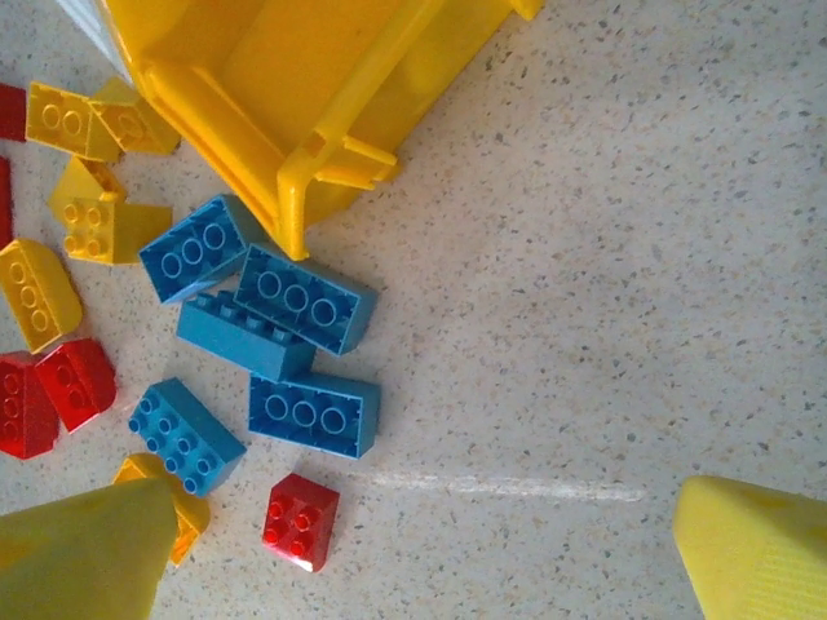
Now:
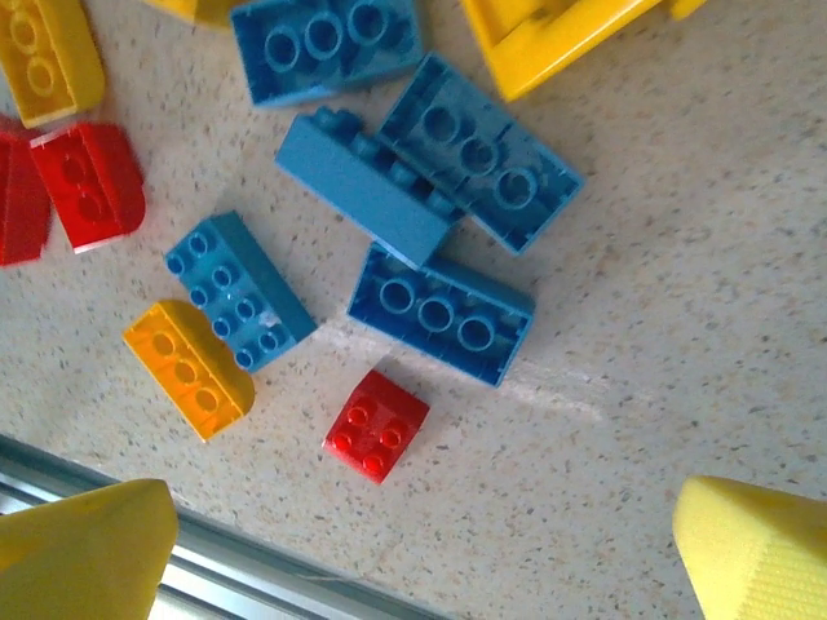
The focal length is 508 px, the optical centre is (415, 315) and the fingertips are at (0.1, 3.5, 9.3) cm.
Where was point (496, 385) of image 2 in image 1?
[357, 456]
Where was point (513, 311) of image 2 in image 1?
[349, 397]
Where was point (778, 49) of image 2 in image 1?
[461, 183]
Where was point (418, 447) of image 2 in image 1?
[342, 532]
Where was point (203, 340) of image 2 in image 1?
[164, 479]
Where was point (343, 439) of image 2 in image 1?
[271, 535]
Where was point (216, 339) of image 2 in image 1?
[170, 474]
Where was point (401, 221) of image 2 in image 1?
[259, 354]
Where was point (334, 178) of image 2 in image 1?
[212, 337]
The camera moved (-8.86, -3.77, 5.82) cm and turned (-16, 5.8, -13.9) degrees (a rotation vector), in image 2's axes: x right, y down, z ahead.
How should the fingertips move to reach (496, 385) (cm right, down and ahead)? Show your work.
In image 1: (357, 456)
Lens distortion: small
Without the rotation = (357, 456) rotated by (16, -5.8, 13.9) degrees = (292, 289)
Parallax in x = 292 - 496 = -204 px
Pixels from centre = 292 - 415 = -123 px
Depth = (focal length · move right - pixels from centre · move ahead) / parallax = (508 · (-8.86) - (-123) · 5.82) / (-204) = (-4500.88 - (-715.86)) / (-204) = -3785.02 / (-204) = 18.6 cm
Right of the camera = (x - centre x) · depth / focal length = (496 - 415) · 18.6 / 508 = 3.0 cm
Down from the camera = (y - centre y) · depth / focal length = (385 - 315) · 18.6 / 508 = 2.6 cm
Offset = (right, down, depth) - fingertips = (3.0, 2.6, 18.6) - (0.1, 3.5, 9.3) = (2.9, -0.9, 9.3) cm
Would the fingertips close on that exact spot? no
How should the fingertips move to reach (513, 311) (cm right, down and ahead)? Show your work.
In image 1: (349, 397)
Lens distortion: small
Without the rotation = (349, 397) rotated by (16, -5.8, 13.9) degrees = (295, 231)
Parallax in x = 295 - 513 = -218 px
Pixels from centre = 295 - 415 = -120 px
Depth = (focal length · move right - pixels from centre · move ahead) / parallax = (508 · (-8.86) - (-120) · 5.82) / (-218) = (-4500.88 - (-698.4)) / (-218) = -3802.48 / (-218) = 17.4 cm
Right of the camera = (x - centre x) · depth / focal length = (513 - 415) · 17.4 / 508 = 3.4 cm
Down from the camera = (y - centre y) · depth / focal length = (311 - 315) · 17.4 / 508 = -0.1 cm
Offset = (right, down, depth) - fingertips = (3.4, -0.1, 17.4) - (0.1, 3.5, 9.3) = (3.3, -3.6, 8.1) cm
Would the fingertips close on that exact spot? no
